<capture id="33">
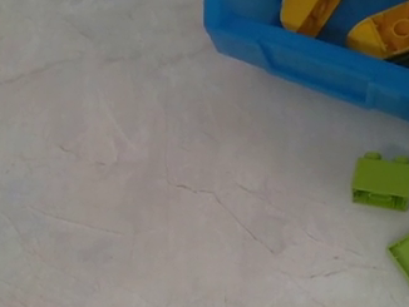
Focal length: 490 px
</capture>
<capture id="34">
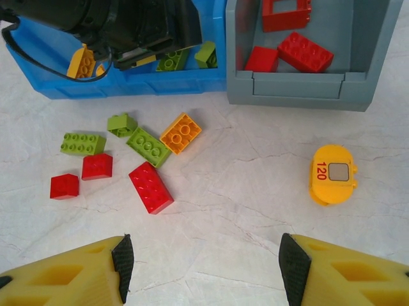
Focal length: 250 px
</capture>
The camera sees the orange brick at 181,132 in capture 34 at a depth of 32.6cm.
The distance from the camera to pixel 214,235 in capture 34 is 30.3cm.
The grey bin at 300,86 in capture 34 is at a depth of 26.9cm.
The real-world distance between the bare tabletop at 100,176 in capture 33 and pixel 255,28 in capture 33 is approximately 15.7cm.
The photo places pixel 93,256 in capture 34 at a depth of 7.3cm.
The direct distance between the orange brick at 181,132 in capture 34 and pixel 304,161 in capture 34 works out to 15.6cm.
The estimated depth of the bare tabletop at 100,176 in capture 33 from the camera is 37.1cm.
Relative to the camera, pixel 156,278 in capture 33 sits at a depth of 32.8cm.
